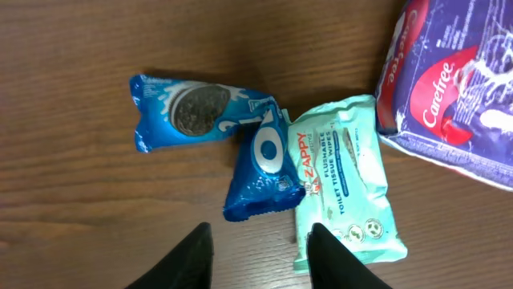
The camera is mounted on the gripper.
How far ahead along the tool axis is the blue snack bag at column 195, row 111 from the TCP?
Around 10.8 cm forward.
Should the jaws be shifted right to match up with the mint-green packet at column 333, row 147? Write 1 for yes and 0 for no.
1
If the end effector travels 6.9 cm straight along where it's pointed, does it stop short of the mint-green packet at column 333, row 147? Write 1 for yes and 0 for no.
1
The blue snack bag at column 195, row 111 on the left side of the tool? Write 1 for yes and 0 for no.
1
